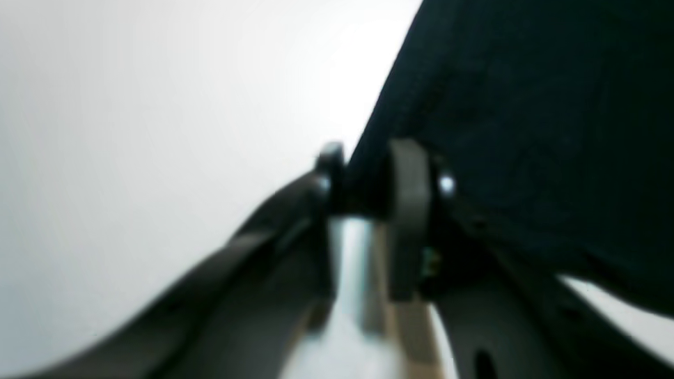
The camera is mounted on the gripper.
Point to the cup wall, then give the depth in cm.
Not in the image
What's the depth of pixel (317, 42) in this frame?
Approximately 14.0 centimetres
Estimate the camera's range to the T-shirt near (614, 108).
Approximately 14.4 centimetres
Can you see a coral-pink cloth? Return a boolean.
False
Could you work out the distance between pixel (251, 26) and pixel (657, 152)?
Approximately 16.6 centimetres
